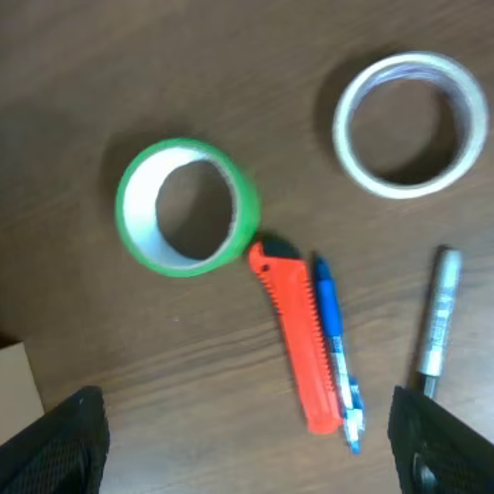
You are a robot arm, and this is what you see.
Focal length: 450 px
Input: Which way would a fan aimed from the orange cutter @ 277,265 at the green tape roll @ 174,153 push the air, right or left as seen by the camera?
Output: left
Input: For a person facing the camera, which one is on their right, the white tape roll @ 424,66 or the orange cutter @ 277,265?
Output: the orange cutter
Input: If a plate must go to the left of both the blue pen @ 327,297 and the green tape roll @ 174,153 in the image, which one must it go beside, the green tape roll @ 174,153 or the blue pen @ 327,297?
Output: the green tape roll
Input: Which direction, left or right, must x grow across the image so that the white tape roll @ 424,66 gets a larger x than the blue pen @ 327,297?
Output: right
